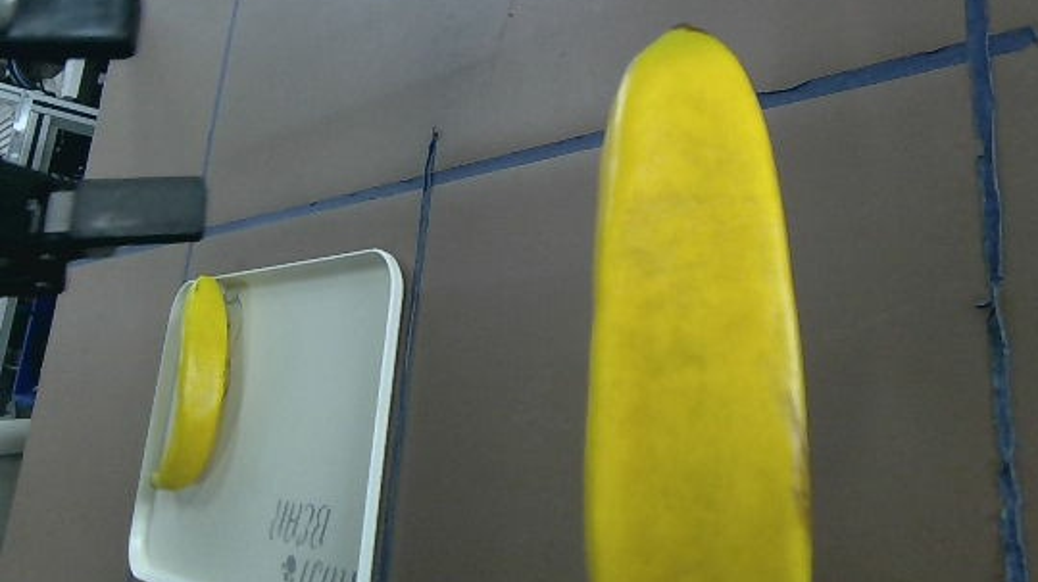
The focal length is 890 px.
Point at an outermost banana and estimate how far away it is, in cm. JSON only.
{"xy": [698, 488], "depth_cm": 12.0}
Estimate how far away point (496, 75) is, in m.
0.63
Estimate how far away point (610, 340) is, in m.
0.13
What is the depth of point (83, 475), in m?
0.96
